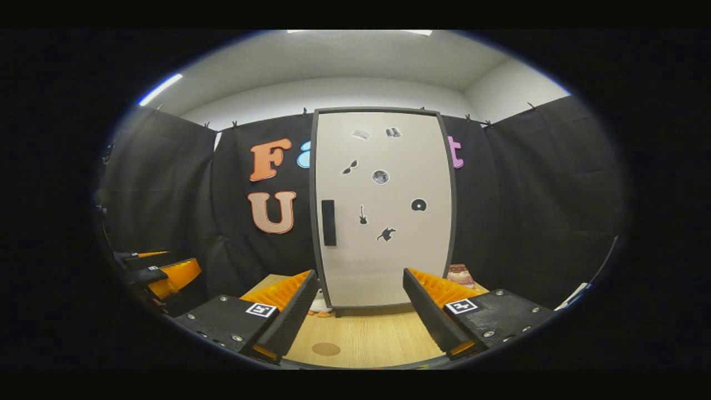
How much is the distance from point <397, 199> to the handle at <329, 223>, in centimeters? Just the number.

19.2

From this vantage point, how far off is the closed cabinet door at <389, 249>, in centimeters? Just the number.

45.3

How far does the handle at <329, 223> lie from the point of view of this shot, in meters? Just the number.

0.438

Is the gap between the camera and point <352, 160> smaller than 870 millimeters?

yes

